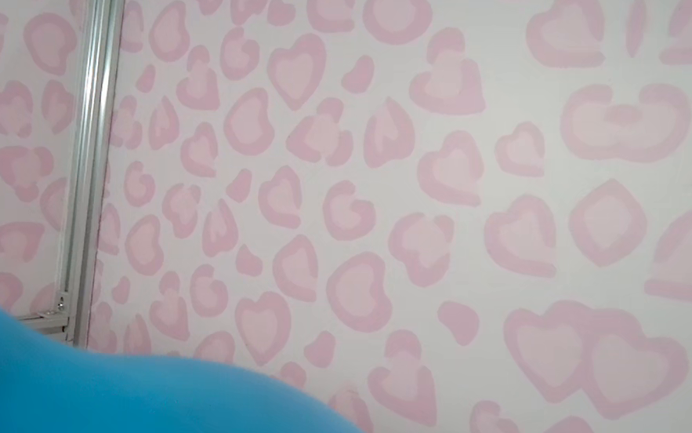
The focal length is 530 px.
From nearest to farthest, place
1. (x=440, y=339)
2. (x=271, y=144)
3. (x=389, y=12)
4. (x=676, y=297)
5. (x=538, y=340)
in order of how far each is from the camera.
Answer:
(x=676, y=297) → (x=538, y=340) → (x=440, y=339) → (x=389, y=12) → (x=271, y=144)

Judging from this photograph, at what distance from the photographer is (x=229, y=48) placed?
61.8 centimetres

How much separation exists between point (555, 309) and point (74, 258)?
57.4 cm

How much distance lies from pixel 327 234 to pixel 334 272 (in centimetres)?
3.7

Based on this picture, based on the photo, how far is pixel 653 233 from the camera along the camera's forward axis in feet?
1.424

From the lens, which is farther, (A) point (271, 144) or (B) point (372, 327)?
(A) point (271, 144)

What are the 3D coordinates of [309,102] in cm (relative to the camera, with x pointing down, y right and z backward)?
(-11.4, -4.2, -56.9)

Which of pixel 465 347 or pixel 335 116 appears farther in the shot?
pixel 335 116

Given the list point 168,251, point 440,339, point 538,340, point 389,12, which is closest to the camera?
point 538,340

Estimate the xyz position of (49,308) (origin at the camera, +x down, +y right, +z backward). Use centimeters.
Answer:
(11.8, -40.4, -65.9)

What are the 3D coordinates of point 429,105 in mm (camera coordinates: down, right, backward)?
(-96, 74, -514)

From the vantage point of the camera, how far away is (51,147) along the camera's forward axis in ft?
2.117

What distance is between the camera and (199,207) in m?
0.619

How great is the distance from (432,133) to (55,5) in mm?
503

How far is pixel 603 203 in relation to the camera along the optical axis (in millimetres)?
449

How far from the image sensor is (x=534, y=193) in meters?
0.470

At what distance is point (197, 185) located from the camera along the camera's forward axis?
24.53 inches

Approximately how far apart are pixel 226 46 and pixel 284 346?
336 mm

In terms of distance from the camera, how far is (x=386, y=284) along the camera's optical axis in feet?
1.694

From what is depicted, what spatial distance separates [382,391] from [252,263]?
0.190m

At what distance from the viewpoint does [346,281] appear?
0.535m

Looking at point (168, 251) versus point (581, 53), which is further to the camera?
point (168, 251)

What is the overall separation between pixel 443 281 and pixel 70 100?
52.6cm
